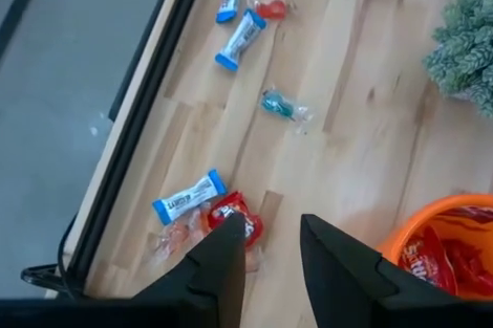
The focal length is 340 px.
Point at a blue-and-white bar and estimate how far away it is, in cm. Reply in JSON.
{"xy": [188, 196], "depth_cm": 42.9}
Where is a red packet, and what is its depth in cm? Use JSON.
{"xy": [229, 204], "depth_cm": 41.8}
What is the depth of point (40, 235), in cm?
130.1
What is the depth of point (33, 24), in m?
1.456
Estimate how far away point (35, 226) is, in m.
1.309
